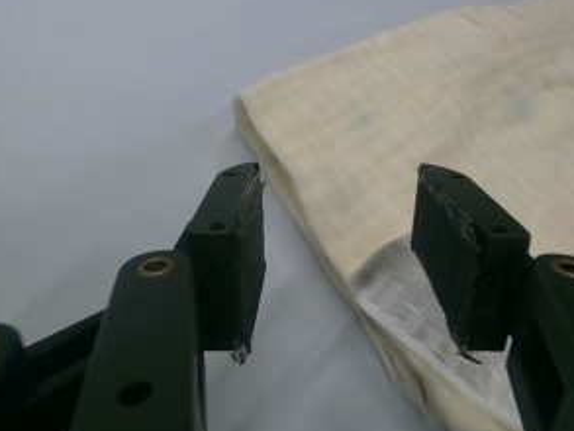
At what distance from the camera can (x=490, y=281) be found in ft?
0.249

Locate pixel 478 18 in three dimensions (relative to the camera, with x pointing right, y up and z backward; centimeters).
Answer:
(11.4, 11.7, -24.3)

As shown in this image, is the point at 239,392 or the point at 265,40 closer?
the point at 239,392

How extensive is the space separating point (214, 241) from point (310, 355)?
7.4 cm

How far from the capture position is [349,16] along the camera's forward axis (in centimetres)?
23.0

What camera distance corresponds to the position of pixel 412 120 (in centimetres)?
19.6

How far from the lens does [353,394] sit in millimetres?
131

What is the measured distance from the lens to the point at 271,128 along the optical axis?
0.182 meters

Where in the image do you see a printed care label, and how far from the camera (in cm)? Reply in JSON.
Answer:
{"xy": [406, 292], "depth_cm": 14.7}

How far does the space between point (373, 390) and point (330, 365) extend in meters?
0.015

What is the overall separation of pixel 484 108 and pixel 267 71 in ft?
0.358

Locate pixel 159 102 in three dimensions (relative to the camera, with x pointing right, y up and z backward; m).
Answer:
(-0.054, 0.048, -0.185)

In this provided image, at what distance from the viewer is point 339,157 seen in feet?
0.591

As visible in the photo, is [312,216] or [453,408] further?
[312,216]

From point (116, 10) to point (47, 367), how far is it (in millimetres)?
196

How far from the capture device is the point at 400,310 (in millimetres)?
143

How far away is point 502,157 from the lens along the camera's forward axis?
0.191 metres

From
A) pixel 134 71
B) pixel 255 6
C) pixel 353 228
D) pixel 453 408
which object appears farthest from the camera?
pixel 255 6
